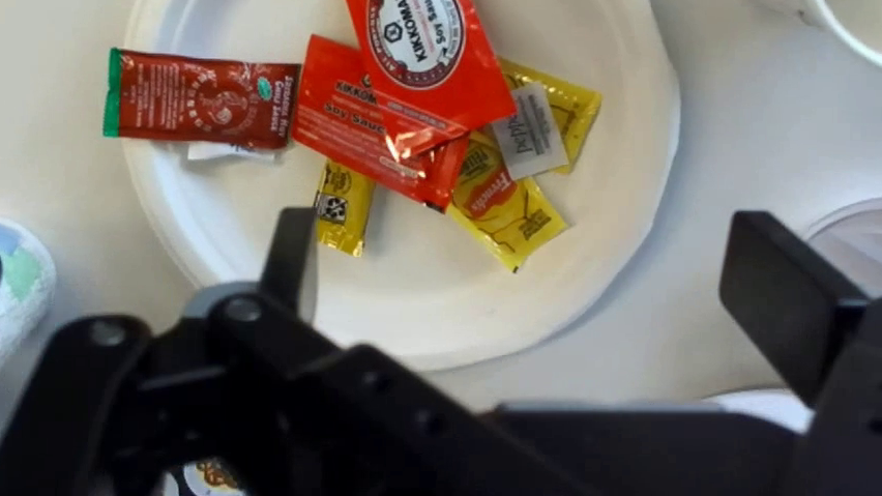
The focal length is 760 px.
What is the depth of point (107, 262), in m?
0.36
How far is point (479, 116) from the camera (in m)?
0.27
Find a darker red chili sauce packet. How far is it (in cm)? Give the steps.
Location: (183, 97)
Edges: (108, 91), (293, 108)
Size in pixels = √((293 − 108)² + (108 − 91)²) = 186 px
Real size ≈ 7.5 cm
Distance from the camera = focal length × real size ÷ size in pixels = 760 × 7.5 ÷ 186 = 30.6 cm
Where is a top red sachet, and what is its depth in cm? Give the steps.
Location: (432, 63)
Edges: (365, 66), (479, 22)
Size in pixels = √((479 − 365)² + (66 − 22)²) = 122 px
Real size ≈ 4.6 cm
Distance from the camera = focal length × real size ÷ size in pixels = 760 × 4.6 ÷ 122 = 28.7 cm
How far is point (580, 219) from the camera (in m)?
0.32
